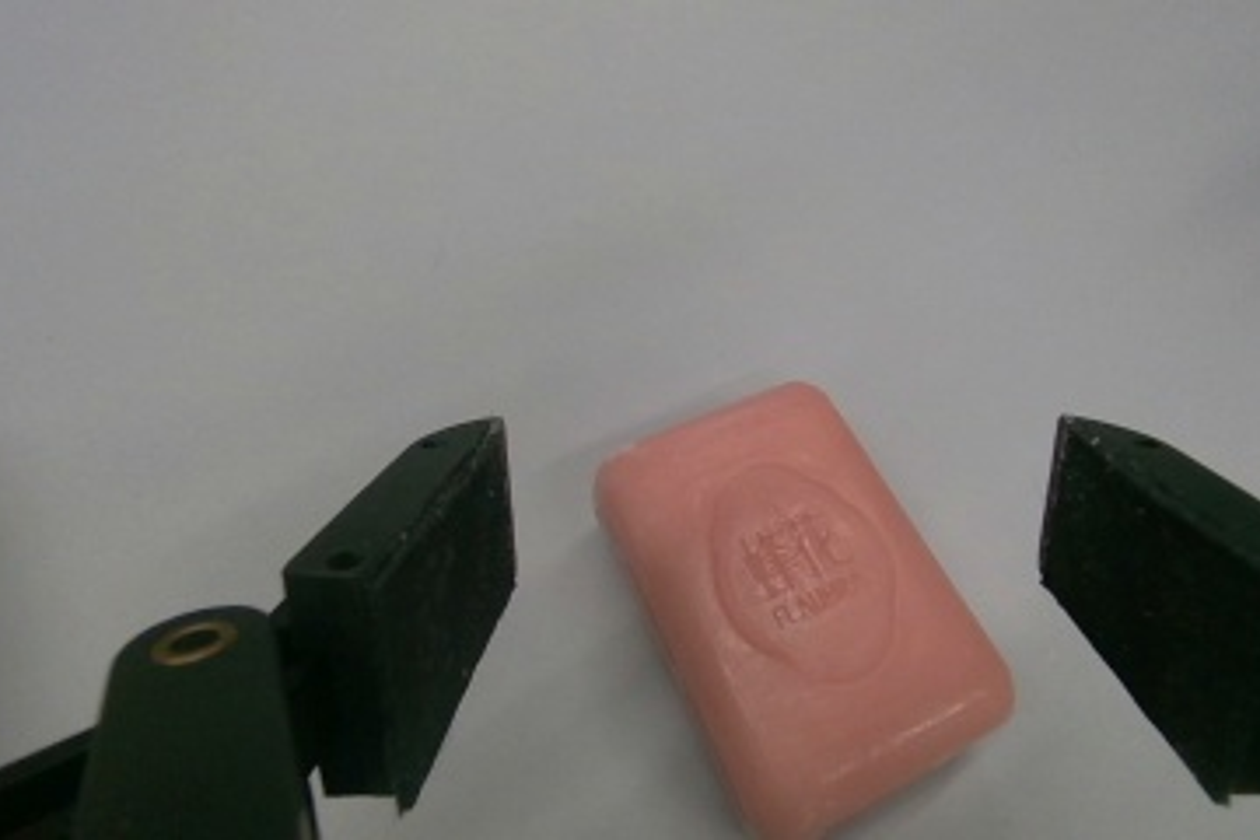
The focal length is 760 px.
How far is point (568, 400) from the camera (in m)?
0.184
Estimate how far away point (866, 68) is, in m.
0.263
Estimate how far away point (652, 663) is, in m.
0.154
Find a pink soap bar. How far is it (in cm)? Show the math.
Position in the image: (838, 663)
Opposite edges: (711, 416), (897, 788)
Span in pixels = √((897 - 711)² + (788 - 416)²) = 416 px
True span ≈ 7.4 cm
Distance = focal length × true span / span in pixels = 760 × 7.4 / 416 = 13.5 cm
